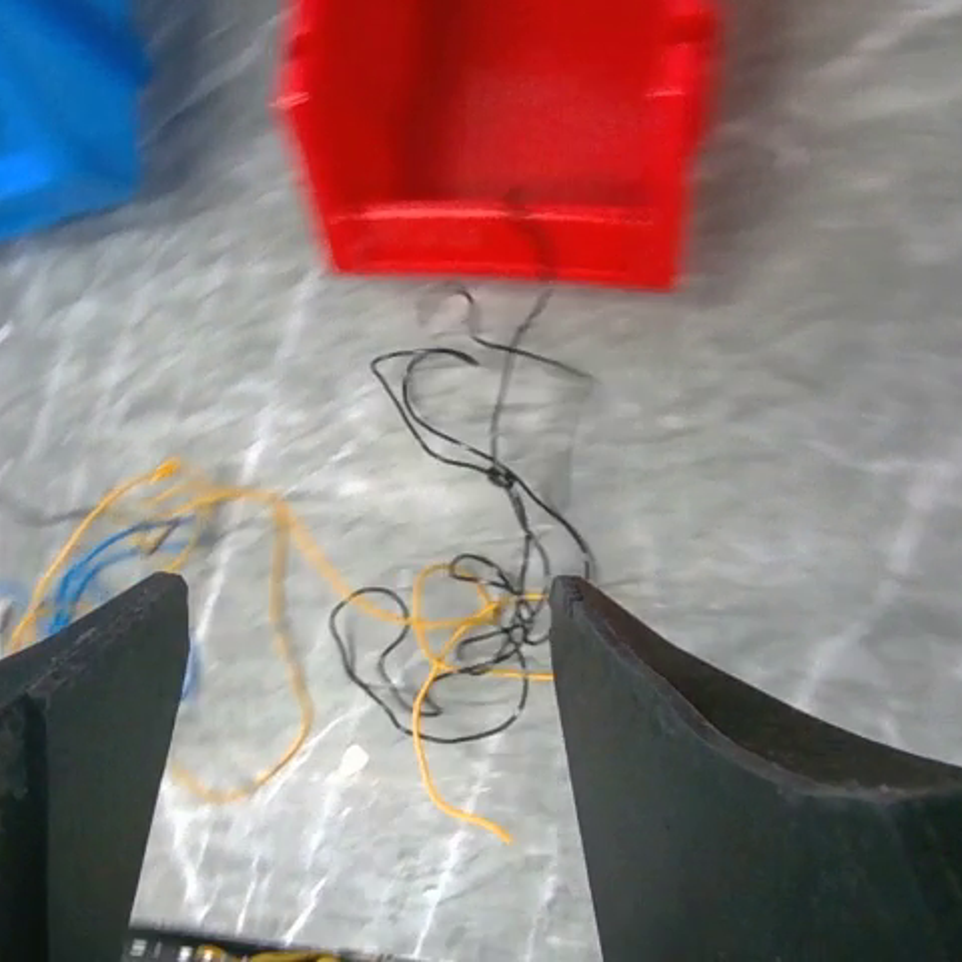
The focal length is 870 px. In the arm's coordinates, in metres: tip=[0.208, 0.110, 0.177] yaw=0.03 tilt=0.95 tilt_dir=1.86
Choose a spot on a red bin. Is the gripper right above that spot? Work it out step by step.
Red bin: at (484, 111)
Spot straight below the gripper: (545, 544)
Error right in the picture: about -0.020 m
Error up in the picture: about 0.159 m
Picture right, in the arm's axes = (cos(yaw), sin(yaw)) = (cos(0.03), sin(0.03)) = (1.000, 0.030)
Picture up, in the arm's axes = (-sin(yaw), cos(yaw)) = (-0.030, 1.000)
Move = error right * picture right + error up * picture up = -0.020 * (1.000, 0.030) + 0.159 * (-0.030, 1.000) = (-0.025, 0.158) m
Goal = tip + move = (0.208, 0.110) + (-0.025, 0.158) = (0.183, 0.268) m
Length of the move = sqrt((-0.025)^2 + 0.158^2) = 0.160 m
Lined up (within 0.02 m)? 0.160 >= 0.02, so no
